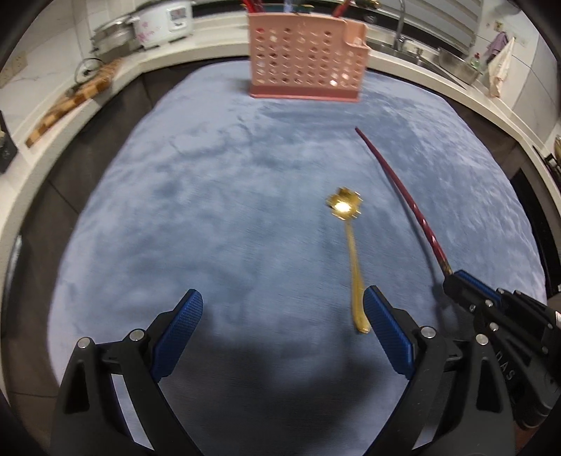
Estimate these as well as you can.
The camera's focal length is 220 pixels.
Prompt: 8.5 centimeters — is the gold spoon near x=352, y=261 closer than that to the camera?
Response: no

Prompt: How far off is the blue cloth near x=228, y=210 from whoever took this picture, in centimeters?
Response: 17.8 centimeters

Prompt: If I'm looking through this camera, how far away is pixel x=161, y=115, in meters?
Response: 0.274 meters

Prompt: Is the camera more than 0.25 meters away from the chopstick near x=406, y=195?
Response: no

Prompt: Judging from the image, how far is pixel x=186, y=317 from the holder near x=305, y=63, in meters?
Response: 0.331 meters

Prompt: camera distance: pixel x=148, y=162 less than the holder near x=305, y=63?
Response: yes

